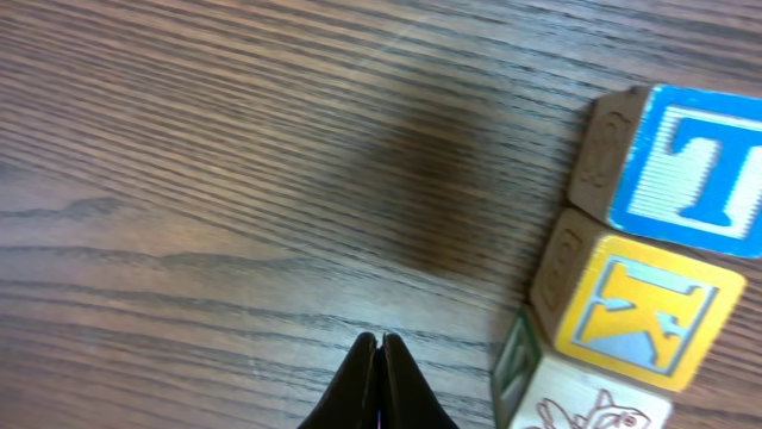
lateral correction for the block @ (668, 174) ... right
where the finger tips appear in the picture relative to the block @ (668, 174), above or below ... below
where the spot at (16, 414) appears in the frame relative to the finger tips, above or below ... below
